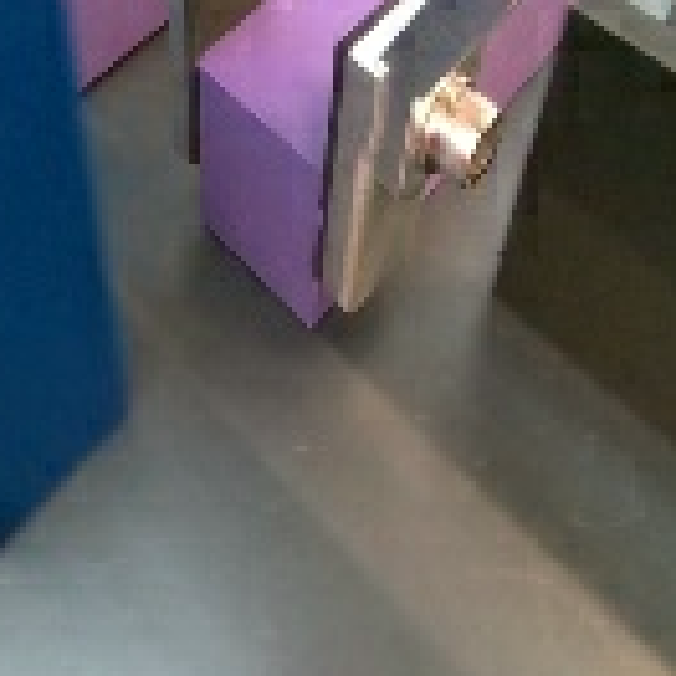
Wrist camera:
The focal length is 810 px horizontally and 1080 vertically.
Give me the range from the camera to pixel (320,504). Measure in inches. Roughly 5.3 inches.
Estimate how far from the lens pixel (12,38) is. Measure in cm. Around 8.5 centimetres.
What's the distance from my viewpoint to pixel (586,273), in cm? Maybe 14.1 centimetres.
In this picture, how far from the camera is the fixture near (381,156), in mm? Roughly 124 millimetres.
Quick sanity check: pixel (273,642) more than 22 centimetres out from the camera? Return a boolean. False
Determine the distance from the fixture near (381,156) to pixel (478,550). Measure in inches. My estimate is 2.0 inches.
